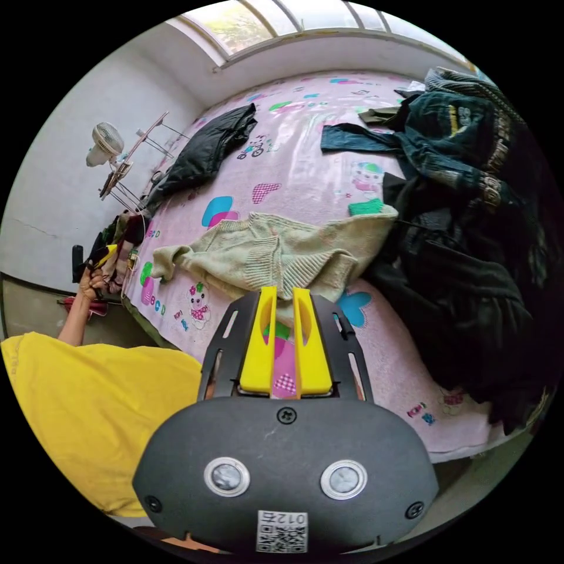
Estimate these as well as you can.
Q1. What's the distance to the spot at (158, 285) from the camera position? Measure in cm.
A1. 58.2 centimetres, roughly.

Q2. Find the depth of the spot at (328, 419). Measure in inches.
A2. Estimated at 1.7 inches.

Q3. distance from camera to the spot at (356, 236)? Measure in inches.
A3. Its depth is about 11.2 inches.

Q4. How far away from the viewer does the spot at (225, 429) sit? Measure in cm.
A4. I'd estimate 3.8 centimetres.

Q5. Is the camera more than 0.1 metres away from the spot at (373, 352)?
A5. Yep

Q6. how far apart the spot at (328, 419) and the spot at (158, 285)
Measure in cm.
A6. Best guess: 76.4 centimetres.

